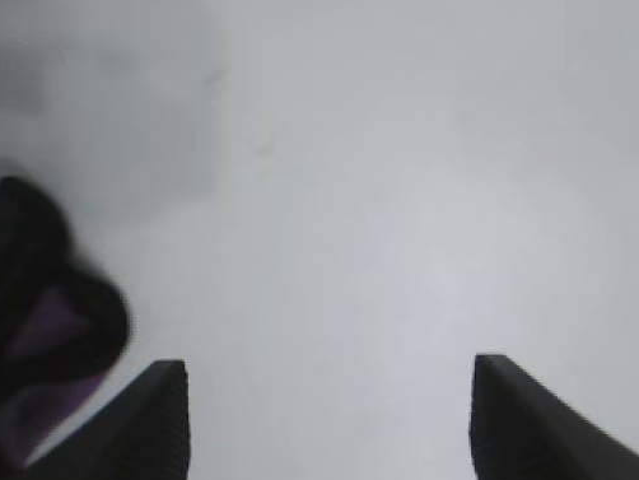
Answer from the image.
Q1. Is the rag at <1, 331> more distant from the camera than 60 cm? True or false?
A1. False.

Q2. Is the spot at pixel <346, 254> more distant from the camera than 50 cm? True or false?
A2. False.

Q3. Is the spot at pixel <18, 424> more distant from the camera than 20 cm? True or false?
A3. True.

